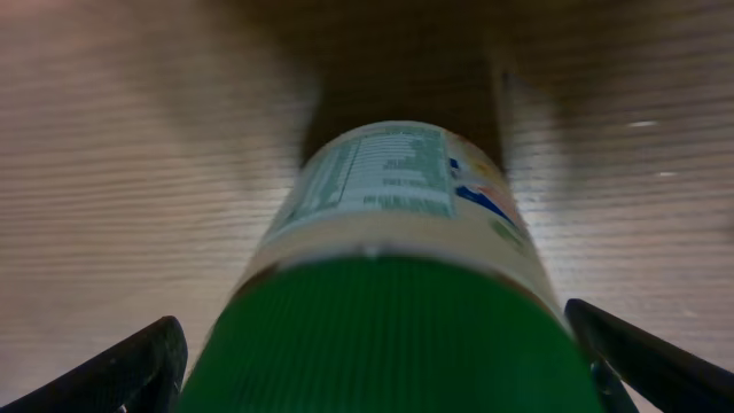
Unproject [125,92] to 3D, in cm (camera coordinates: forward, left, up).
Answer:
(11.1, 7.2, 3.4)

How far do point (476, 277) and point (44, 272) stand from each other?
0.613ft

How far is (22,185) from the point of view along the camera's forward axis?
135 millimetres

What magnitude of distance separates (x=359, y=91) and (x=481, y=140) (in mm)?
37

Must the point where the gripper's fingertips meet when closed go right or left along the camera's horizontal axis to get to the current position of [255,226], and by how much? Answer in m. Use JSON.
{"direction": "left", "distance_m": 0.038}

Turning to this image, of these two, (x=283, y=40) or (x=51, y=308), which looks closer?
(x=283, y=40)

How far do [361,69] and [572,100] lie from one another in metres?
0.056

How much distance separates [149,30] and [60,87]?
39 mm

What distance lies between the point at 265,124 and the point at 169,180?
0.140 ft

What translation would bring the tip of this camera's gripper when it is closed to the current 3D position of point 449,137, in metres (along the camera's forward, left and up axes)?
(0.000, -0.022, 0.052)

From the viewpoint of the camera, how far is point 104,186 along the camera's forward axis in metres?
0.130

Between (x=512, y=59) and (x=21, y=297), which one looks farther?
(x=21, y=297)

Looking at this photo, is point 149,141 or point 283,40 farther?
point 149,141

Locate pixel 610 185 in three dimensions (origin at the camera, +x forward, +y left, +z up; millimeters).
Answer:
(107, -72, 6)

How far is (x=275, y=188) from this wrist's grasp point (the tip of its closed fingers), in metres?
0.056

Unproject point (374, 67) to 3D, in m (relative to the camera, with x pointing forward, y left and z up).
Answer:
(0.099, -0.003, 0.037)

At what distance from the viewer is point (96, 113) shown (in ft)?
0.381

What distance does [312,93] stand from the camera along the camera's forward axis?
0.105 metres

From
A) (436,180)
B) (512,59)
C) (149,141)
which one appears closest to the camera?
(436,180)

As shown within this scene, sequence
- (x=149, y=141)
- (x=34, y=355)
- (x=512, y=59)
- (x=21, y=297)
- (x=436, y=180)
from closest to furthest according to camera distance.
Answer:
1. (x=436, y=180)
2. (x=512, y=59)
3. (x=149, y=141)
4. (x=21, y=297)
5. (x=34, y=355)

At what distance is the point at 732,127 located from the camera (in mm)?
95

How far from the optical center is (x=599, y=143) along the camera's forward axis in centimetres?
10.1

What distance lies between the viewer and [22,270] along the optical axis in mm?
159

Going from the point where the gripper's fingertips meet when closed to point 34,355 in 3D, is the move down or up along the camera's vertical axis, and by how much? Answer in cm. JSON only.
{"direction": "down", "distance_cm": 4.3}

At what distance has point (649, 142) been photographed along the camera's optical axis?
0.100 meters

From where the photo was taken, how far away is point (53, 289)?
0.536 feet

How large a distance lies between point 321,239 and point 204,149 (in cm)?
7.6
